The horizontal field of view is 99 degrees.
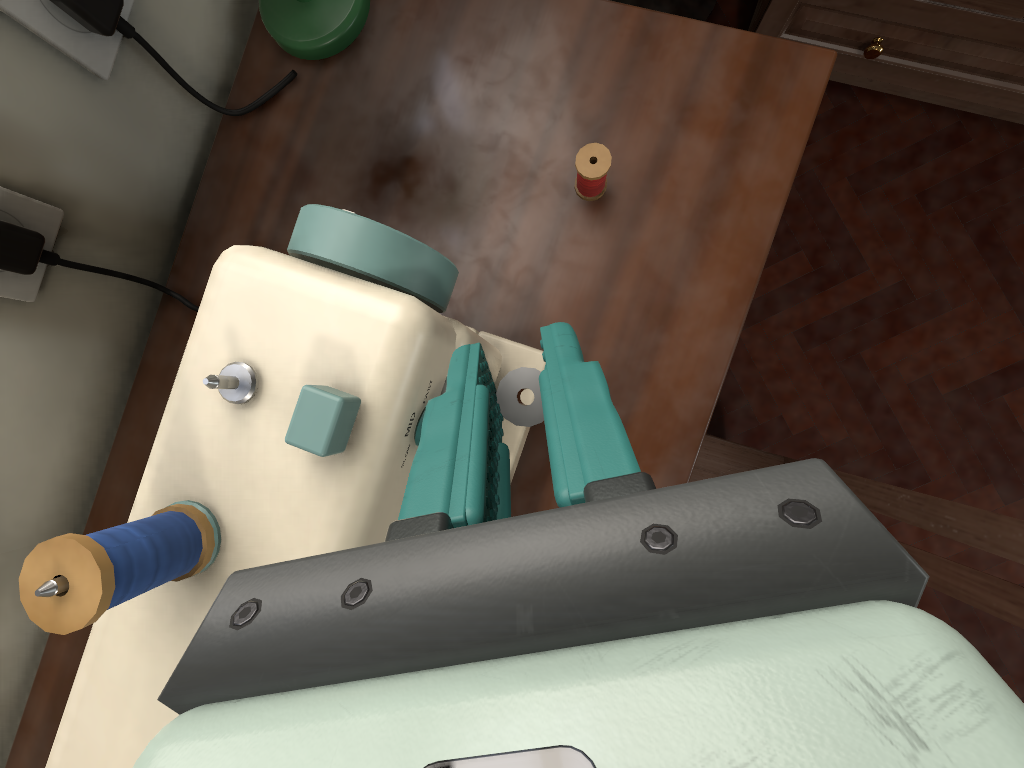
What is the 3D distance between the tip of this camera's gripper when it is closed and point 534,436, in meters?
0.275

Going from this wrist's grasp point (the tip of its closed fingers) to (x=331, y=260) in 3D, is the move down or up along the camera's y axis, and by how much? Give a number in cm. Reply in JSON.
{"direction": "up", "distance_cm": 4.9}

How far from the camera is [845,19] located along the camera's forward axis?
92.4cm

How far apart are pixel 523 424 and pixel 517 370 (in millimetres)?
19

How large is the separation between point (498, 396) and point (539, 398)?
0.014m

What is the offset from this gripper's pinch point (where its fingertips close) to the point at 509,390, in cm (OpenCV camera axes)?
(-0.4, 0.8, -0.2)

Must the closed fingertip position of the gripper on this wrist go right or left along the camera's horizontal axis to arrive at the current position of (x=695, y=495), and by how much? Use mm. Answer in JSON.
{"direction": "right", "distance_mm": 23}

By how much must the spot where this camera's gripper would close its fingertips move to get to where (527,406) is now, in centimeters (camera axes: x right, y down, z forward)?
(0.3, 1.3, -0.3)

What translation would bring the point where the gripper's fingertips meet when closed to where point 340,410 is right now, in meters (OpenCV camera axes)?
(-0.067, 0.015, 0.012)

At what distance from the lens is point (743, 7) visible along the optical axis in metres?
1.150

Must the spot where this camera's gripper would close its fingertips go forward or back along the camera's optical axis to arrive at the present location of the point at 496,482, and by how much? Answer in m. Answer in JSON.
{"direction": "back", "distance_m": 0.036}

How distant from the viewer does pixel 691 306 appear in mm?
409

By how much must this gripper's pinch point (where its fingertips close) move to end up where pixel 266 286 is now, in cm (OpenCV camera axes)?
(-10.8, -3.7, 3.6)

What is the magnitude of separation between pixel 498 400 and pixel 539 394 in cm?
1.4

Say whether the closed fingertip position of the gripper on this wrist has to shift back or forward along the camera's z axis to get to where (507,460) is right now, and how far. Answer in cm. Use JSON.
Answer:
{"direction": "back", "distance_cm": 2.3}

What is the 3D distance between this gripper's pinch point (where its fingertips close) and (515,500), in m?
0.294

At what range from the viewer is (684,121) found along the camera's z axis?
16.33 inches

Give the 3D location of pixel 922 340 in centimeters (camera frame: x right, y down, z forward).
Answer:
(100.0, -10.6, 107.4)

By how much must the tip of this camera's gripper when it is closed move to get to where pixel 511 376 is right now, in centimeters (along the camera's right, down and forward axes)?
(-0.3, 0.3, -0.2)

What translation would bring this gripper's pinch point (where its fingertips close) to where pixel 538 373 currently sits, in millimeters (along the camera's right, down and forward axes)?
(6, 2, -3)
